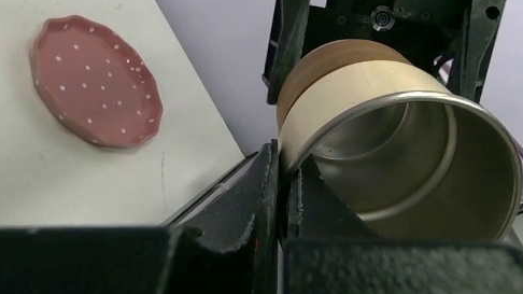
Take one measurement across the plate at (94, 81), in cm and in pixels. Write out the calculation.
Physical span ≈ 18.9 cm
Edges: (41, 30), (149, 138)
Span in pixels = sqrt((149 - 41)^2 + (138 - 30)^2) = 153 px
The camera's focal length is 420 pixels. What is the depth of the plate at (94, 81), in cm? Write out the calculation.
Distance = focal length * physical span / span in pixels = 420 * 18.9 / 153 = 51.9 cm
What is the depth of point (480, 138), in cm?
14.8
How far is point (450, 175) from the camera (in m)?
0.165
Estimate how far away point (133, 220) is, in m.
0.518
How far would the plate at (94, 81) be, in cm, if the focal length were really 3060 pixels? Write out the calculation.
Distance = focal length * physical span / span in pixels = 3060 * 18.9 / 153 = 378.0 cm
